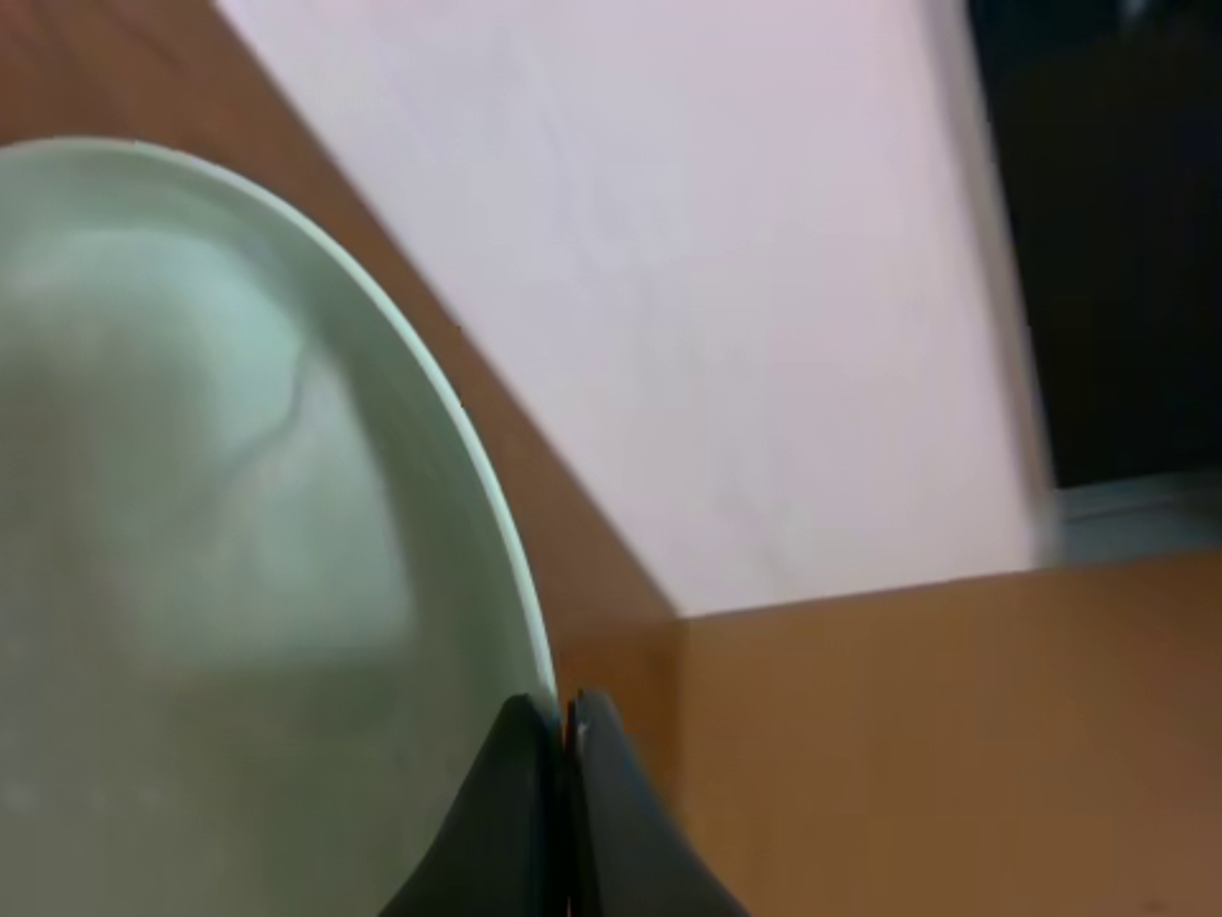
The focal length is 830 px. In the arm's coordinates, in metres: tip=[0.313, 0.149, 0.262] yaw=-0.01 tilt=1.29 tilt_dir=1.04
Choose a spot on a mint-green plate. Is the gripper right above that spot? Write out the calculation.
Mint-green plate: pixel (245, 704)
Where the gripper would land: (269, 788)
Gap right in the image: about -0.005 m
Gap up in the image: about 0.011 m
Image right, in the arm's axes = (cos(yaw), sin(yaw)) = (cos(-0.01), sin(-0.01)) = (1.000, -0.010)
Image up, in the arm's axes = (-sin(yaw), cos(yaw)) = (0.010, 1.000)
Move = gap right * image right + gap up * image up = -0.005 * (1.000, -0.010) + 0.011 * (0.010, 1.000) = (-0.005, 0.011) m
Goal = tip + move = (0.313, 0.149) + (-0.005, 0.011) = (0.308, 0.160) m
Length of the move = sqrt((-0.005)^2 + 0.011^2) = 0.012 m
Lined up (within 0.02 m)? 0.012 < 0.02, so yes
